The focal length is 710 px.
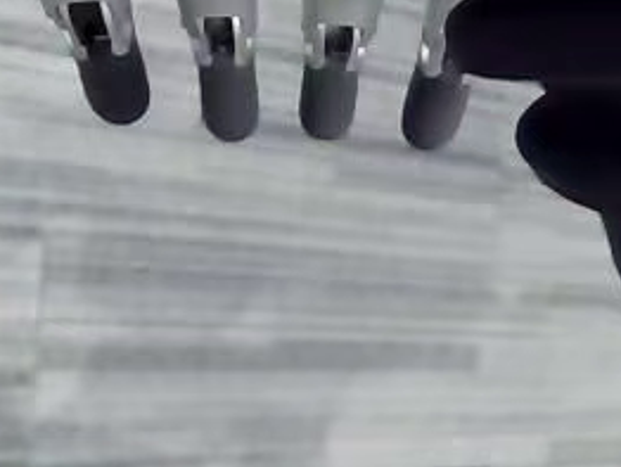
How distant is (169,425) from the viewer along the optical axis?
2.059 feet

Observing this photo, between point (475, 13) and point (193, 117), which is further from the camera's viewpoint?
point (193, 117)

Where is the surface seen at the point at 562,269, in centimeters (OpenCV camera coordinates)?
(29.6, 4.3, 85.4)

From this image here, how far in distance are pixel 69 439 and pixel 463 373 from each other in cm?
41.7

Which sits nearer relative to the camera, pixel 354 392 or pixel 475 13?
pixel 475 13

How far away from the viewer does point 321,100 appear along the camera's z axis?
0.607 feet

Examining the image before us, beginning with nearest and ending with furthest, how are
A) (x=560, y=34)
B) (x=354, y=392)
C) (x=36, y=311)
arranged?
1. (x=560, y=34)
2. (x=36, y=311)
3. (x=354, y=392)

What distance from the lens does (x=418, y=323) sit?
757 millimetres

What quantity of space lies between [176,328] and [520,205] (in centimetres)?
42.3

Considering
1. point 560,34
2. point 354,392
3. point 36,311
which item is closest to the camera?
point 560,34

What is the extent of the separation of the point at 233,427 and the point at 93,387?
136mm

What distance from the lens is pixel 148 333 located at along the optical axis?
0.62 metres

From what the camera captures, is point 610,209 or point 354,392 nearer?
point 610,209

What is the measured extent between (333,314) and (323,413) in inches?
3.88

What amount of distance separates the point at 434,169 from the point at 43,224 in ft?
1.33

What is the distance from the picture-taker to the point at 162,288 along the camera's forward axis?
0.63 m

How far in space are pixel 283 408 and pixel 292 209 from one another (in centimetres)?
19.2

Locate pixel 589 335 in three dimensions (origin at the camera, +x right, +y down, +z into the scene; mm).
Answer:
(334, 124, 872)

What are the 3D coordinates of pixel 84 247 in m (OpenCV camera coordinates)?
(-0.194, 0.012, 0.603)

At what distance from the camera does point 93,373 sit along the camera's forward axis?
0.60 m

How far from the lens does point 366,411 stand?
0.72m

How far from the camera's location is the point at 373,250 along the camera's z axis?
0.73 meters

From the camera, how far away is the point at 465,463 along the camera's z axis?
2.559 ft
